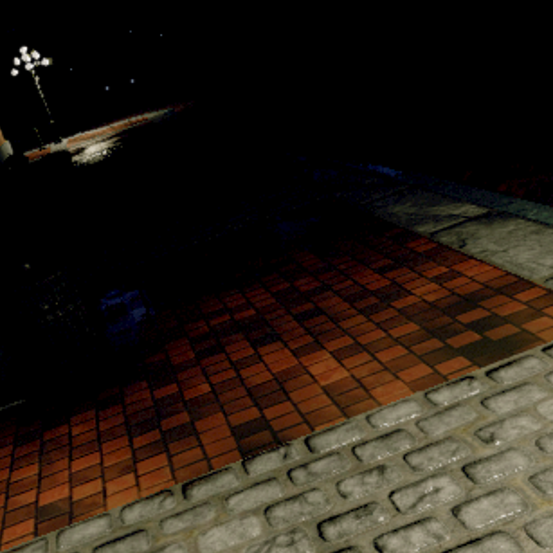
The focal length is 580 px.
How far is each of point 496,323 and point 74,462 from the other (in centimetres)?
268

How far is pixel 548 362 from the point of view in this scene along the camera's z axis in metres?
3.24

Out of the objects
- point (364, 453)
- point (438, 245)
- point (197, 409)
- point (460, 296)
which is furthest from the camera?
point (438, 245)

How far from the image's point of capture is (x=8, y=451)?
139 inches

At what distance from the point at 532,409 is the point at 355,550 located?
3.76ft

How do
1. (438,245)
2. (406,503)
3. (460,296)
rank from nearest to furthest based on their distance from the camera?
(406,503)
(460,296)
(438,245)

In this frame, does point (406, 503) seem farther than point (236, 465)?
No

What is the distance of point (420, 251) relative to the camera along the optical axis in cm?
493

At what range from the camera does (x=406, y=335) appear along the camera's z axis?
381cm

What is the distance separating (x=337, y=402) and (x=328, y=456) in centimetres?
47

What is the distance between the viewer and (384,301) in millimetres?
4299

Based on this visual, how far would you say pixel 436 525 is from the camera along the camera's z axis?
7.90 ft

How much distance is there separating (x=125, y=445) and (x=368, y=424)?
1.43 metres

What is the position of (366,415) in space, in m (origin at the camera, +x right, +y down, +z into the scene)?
(0.45, 0.75, 3.13)

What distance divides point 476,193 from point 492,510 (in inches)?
149

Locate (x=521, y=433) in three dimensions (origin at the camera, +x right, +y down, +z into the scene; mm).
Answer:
(1084, 731, 2804)

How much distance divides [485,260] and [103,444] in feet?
9.76

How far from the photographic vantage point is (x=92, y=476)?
3.13 metres

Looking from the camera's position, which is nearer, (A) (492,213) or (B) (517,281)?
(B) (517,281)

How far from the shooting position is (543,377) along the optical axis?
3.14m

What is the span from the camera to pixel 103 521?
108 inches

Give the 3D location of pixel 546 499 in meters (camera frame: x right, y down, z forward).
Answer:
(1.04, 0.90, 2.44)

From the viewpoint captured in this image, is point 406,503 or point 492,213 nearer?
point 406,503
